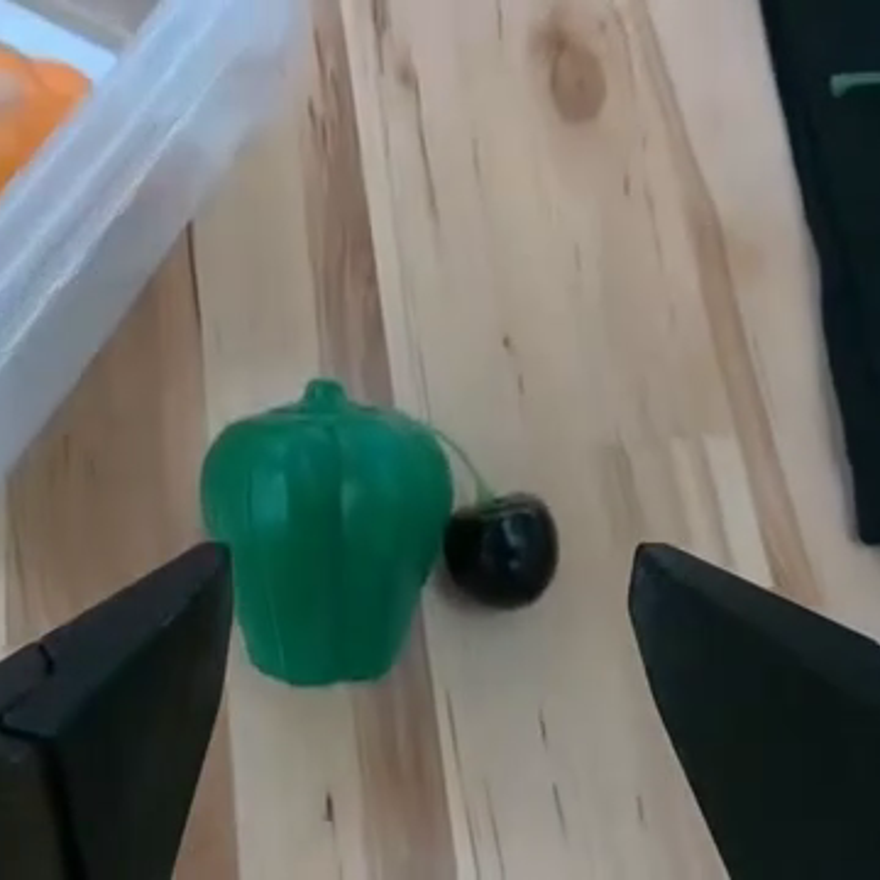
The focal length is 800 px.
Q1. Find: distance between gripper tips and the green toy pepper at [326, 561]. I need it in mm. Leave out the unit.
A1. 37

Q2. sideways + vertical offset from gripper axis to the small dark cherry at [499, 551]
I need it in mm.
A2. 16 to the right, then 22 down

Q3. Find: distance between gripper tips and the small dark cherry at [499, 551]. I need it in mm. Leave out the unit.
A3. 59

